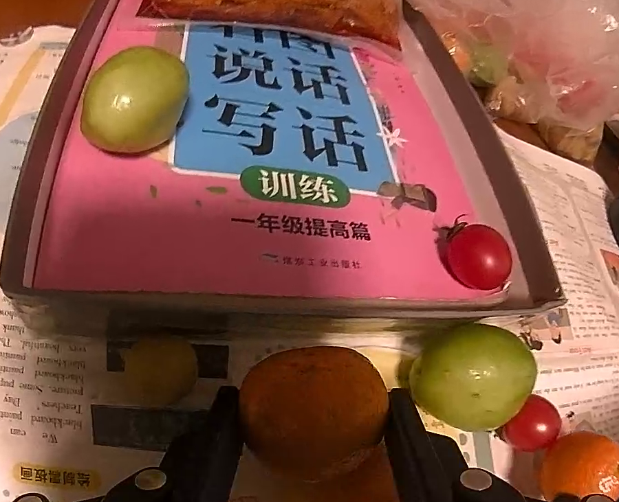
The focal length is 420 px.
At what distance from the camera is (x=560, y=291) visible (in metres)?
0.18

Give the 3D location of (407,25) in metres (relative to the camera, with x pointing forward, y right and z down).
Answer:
(0.300, 0.076, -0.182)

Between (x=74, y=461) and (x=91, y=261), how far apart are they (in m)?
0.07

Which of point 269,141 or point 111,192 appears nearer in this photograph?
point 111,192

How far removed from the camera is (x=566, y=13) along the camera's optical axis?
0.779 ft

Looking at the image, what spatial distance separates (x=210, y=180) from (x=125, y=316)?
7.6 cm

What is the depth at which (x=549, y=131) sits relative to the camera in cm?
33.9

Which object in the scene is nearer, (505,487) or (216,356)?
(505,487)

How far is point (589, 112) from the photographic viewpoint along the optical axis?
0.987 ft

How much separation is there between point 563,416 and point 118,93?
0.27 m

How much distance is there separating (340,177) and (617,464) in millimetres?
181

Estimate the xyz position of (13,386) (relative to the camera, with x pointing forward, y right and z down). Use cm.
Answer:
(11.1, -9.9, 4.3)

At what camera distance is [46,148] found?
0.431 ft

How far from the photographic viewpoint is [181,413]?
0.13 meters

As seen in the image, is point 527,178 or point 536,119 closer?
point 527,178

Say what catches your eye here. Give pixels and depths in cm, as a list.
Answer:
- green fruit [135,98]: 13.9 cm
- brown-orange fruit [313,411]: 9.5 cm
- cherry tomato [479,256]: 17.8 cm
- pink book [258,177]: 18.2 cm

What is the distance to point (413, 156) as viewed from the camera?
0.763 ft

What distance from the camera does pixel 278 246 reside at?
16.7 centimetres
